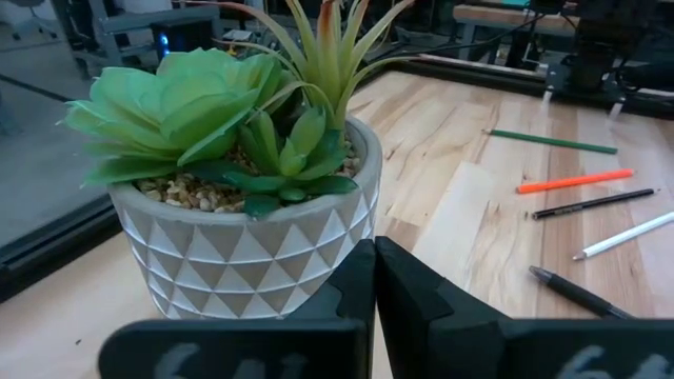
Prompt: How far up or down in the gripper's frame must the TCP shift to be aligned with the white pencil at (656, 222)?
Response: 8.4 cm down

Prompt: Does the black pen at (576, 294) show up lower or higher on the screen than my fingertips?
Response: lower

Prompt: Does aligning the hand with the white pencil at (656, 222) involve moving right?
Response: yes

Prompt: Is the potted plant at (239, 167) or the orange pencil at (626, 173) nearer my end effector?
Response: potted plant

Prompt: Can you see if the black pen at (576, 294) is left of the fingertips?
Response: no

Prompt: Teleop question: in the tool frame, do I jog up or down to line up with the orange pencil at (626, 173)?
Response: down

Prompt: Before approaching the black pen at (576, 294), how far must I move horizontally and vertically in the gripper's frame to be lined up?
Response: 16.3 cm right / 9.9 cm down

